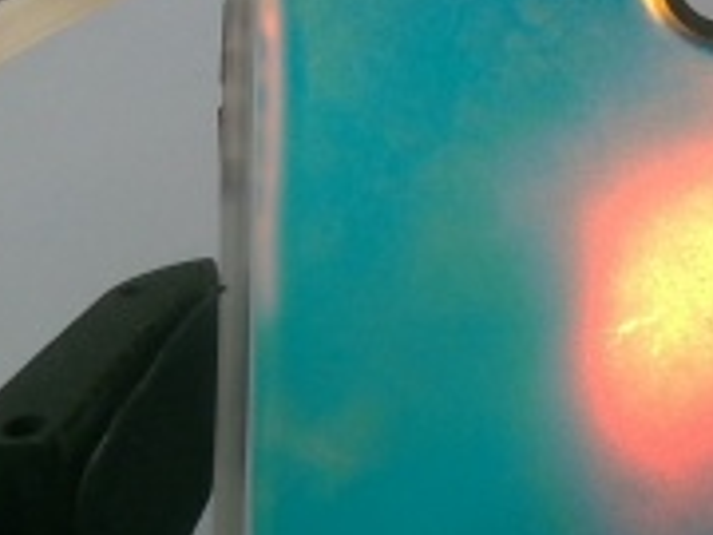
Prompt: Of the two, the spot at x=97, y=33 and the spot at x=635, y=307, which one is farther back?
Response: the spot at x=97, y=33

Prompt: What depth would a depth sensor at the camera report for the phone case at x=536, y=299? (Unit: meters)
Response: 0.084 meters

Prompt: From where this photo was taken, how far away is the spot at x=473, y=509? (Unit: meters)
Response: 0.081 meters

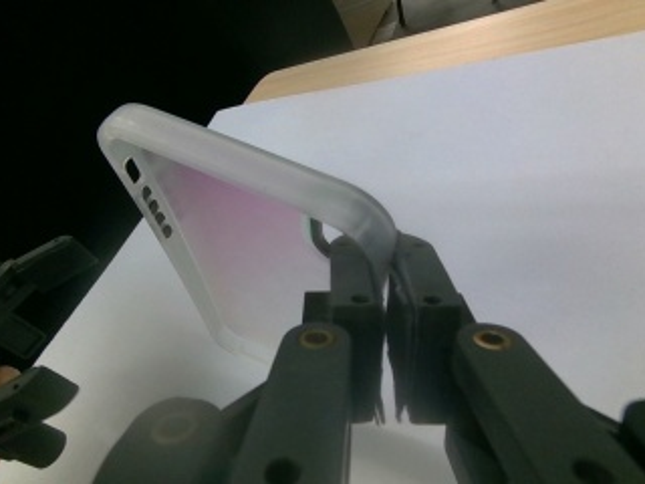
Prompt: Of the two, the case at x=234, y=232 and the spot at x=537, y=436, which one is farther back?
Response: the case at x=234, y=232

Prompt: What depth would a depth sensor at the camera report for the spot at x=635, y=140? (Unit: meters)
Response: 0.241 meters

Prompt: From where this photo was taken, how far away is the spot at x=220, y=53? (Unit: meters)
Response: 1.093 meters

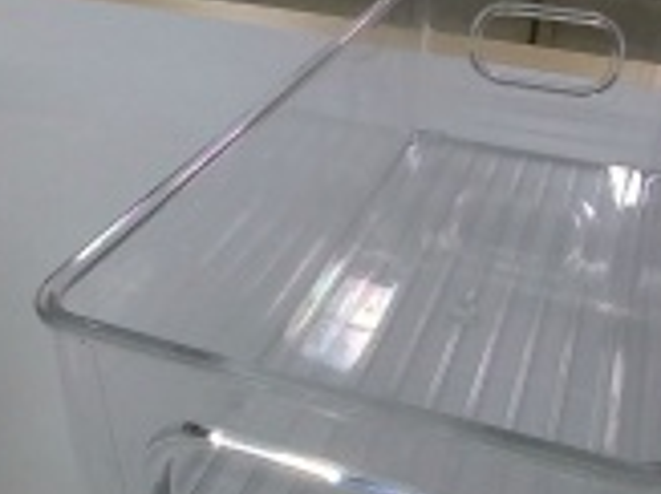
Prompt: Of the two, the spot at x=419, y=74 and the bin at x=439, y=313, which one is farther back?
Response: the spot at x=419, y=74

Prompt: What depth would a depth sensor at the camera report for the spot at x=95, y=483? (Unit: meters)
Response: 0.153 meters

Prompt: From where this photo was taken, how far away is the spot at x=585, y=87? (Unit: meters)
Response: 0.336 meters

